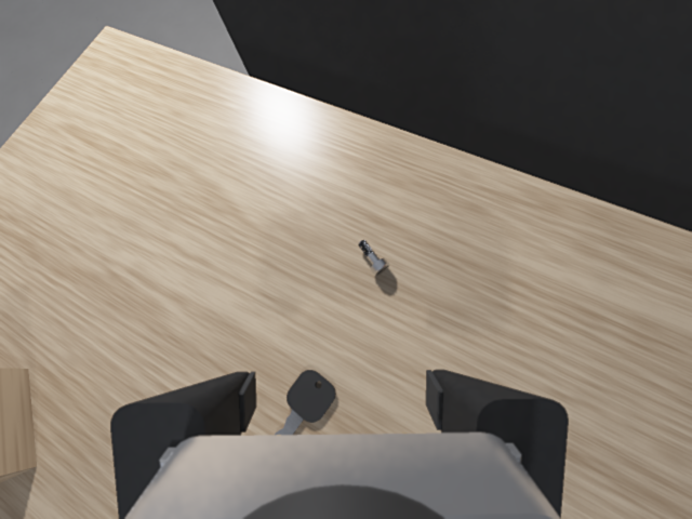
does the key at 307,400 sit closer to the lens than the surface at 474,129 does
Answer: Yes
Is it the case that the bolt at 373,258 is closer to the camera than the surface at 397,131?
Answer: Yes
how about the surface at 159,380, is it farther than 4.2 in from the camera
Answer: Yes
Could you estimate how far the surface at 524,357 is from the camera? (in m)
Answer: Approximately 0.194 m.
